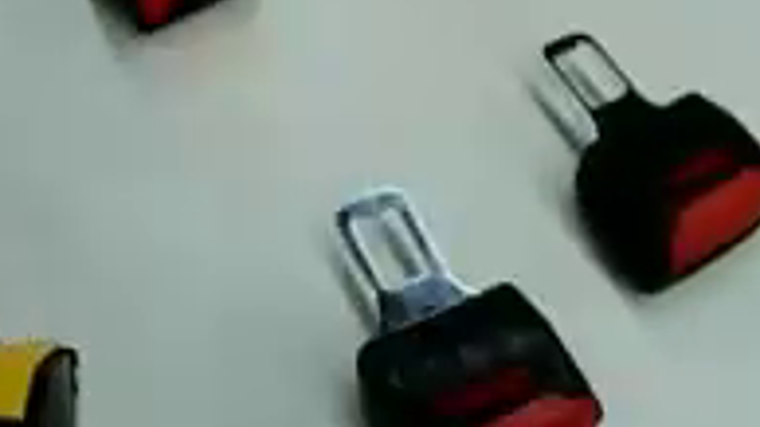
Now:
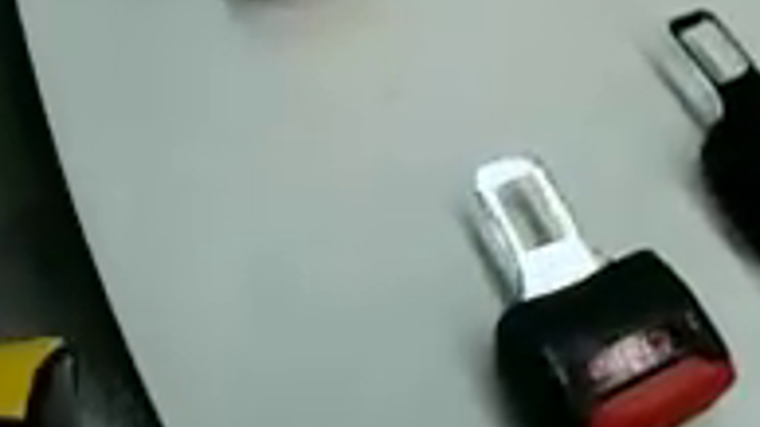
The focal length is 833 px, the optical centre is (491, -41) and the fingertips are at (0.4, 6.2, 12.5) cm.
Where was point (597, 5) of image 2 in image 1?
[474, 31]
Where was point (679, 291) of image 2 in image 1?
[540, 327]
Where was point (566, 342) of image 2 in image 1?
[428, 378]
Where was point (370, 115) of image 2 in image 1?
[241, 150]
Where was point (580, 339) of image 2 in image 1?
[442, 375]
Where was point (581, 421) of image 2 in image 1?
out of view
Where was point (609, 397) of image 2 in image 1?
out of view
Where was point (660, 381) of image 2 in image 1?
[522, 418]
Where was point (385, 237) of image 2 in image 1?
[256, 268]
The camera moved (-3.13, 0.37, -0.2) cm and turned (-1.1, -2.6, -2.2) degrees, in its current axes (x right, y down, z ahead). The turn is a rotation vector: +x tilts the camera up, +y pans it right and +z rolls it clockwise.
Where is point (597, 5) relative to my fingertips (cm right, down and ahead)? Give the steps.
Same point in image 1: (474, 31)
Lens distortion: small
With the camera's turn undone = (474, 31) rotated by (1.1, 2.6, 2.2) degrees = (509, 15)
Parallax in x = 509 − 597 = -88 px
Pixels from centre = 509 − 491 = 18 px
Depth = (focal length × move right − pixels from centre × move ahead) ÷ parallax = (833 × (-3.13) − 18 × (-0.2)) ÷ (-88) = (-2607.29 − (-3.6)) ÷ (-88) = -2603.69 ÷ (-88) = 29.6 cm
Right of the camera = (x − centre x) × depth ÷ focal length = (597 − 491) × 29.6 ÷ 833 = 3.8 cm
Down from the camera = (y − centre y) × depth ÷ focal length = (5 − (-41)) × 29.6 ÷ 833 = 1.6 cm
From the fingertips = (right, down, depth) − fingertips = (3.8, 1.6, 29.6) − (0.4, 6.2, 12.5) = (3.4, -4.6, 17.1) cm
Between the fingers? no
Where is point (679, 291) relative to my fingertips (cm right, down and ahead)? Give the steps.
Same point in image 1: (540, 327)
Lens distortion: too large to triangulate
Depth ≈ 19.8 cm
Right of the camera ≈ 4.8 cm
Down from the camera ≈ 8.6 cm
From the fingertips = (right, down, depth) − fingertips = (4.8, 8.6, 19.8) − (0.4, 6.2, 12.5) = (4.4, 2.4, 7.3) cm
Between the fingers? no
